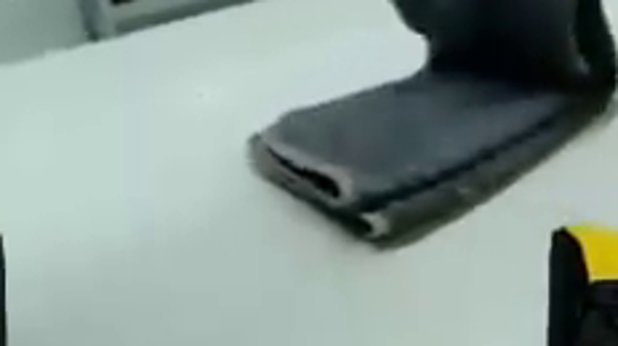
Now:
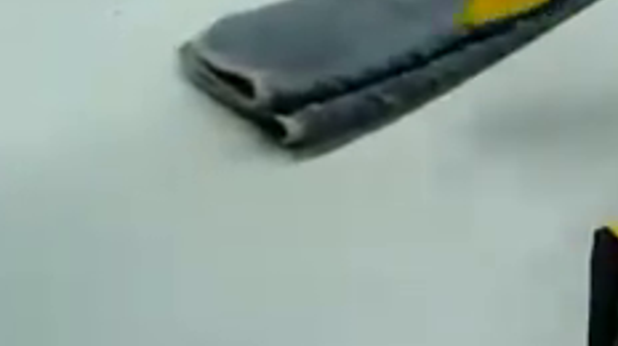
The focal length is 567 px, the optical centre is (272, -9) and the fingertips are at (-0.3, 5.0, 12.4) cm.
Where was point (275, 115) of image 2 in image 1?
[360, 213]
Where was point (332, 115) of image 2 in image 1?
[412, 210]
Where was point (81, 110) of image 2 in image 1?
[153, 200]
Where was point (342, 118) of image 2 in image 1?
[421, 212]
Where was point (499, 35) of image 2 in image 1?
[560, 123]
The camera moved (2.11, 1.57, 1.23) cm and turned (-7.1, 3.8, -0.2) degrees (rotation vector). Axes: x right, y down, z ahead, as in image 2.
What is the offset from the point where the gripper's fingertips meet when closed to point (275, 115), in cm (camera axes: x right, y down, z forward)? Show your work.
In image 1: (360, 213)
Lens distortion: too large to triangulate
Depth by eye ≈ 26.9 cm
Right of the camera = (x - centre x) × depth / focal length = (275 - 272) × 26.9 / 567 = 0.1 cm
Down from the camera = (y - centre y) × depth / focal length = (115 - (-9)) × 26.9 / 567 = 5.9 cm
From the fingertips = (right, down, depth) - fingertips = (0.1, 5.9, 26.9) - (-0.3, 5.0, 12.4) = (0.4, 0.9, 14.5) cm
Would closing now pinch that exact spot? no
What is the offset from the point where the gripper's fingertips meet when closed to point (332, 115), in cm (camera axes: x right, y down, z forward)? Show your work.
In image 1: (412, 210)
Lens distortion: too large to triangulate
Depth by eye ≈ 26.4 cm
Right of the camera = (x - centre x) × depth / focal length = (332 - 272) × 26.4 / 567 = 2.8 cm
Down from the camera = (y - centre y) × depth / focal length = (115 - (-9)) × 26.4 / 567 = 5.8 cm
From the fingertips = (right, down, depth) - fingertips = (2.8, 5.8, 26.4) - (-0.3, 5.0, 12.4) = (3.1, 0.8, 14.0) cm
Would closing now pinch that exact spot? no
